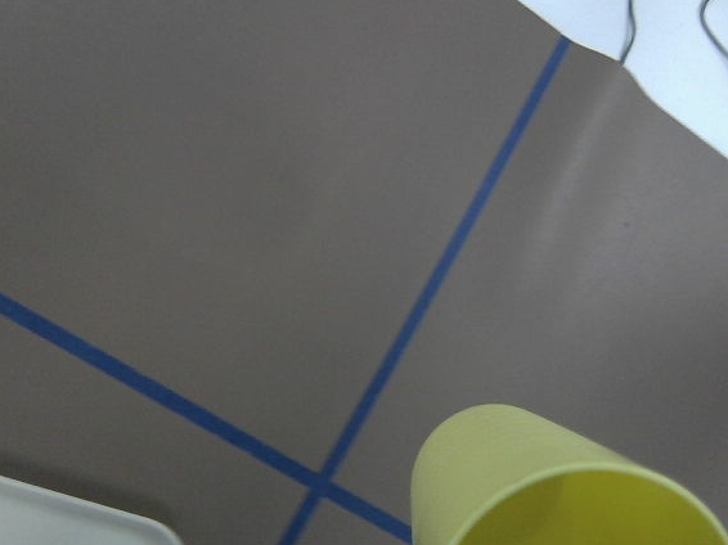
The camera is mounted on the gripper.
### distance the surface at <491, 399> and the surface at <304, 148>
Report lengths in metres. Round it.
0.21

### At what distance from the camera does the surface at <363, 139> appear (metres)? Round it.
0.40

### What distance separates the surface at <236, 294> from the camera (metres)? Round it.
0.38

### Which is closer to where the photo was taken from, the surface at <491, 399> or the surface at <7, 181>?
surface at <7, 181>

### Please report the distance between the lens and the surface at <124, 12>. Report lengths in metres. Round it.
0.36

